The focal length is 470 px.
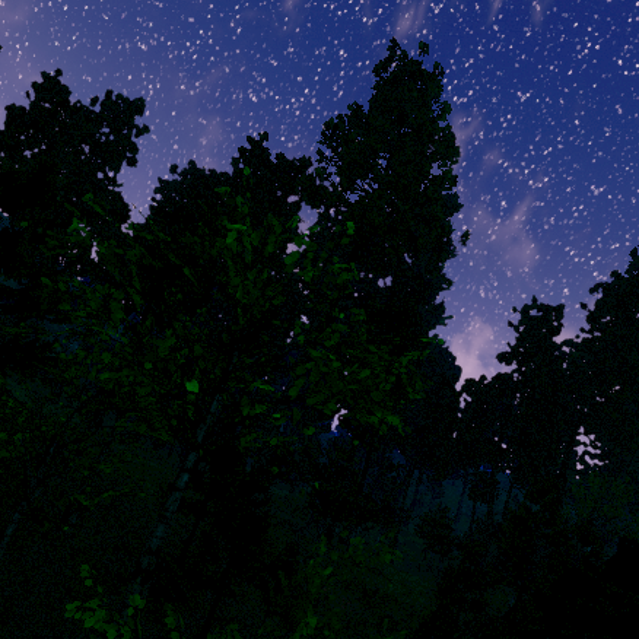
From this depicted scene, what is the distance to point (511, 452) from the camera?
59.7 meters

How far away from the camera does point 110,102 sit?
157ft

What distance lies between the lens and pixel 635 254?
240 feet

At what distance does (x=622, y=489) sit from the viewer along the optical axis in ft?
173

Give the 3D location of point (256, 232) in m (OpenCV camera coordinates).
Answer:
(-2.03, -2.79, 15.52)

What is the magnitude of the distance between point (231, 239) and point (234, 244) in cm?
17

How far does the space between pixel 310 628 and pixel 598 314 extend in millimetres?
68364

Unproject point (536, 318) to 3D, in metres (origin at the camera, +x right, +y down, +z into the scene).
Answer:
(29.89, 0.00, 63.01)

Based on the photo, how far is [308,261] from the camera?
38.9 ft

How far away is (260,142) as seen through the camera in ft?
181

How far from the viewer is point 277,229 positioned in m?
16.2

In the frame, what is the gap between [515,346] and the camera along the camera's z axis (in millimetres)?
61124

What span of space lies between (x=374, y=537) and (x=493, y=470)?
21213 millimetres

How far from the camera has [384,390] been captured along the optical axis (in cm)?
1107

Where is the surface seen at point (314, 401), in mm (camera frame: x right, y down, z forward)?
(-96, 1879, 10443)
